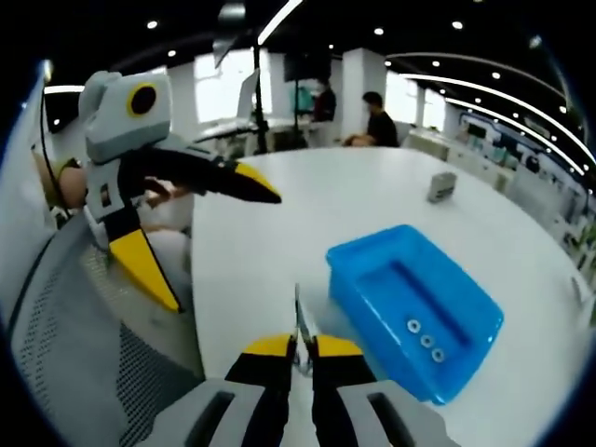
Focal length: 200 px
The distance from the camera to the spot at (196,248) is 268mm.
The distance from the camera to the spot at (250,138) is 1916mm.
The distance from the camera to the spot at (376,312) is 132mm.
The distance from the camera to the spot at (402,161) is 691mm.
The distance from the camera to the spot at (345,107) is 3338mm.
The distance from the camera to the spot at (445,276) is 170mm.
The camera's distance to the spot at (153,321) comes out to 150mm.
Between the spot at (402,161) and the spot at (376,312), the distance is 761mm.
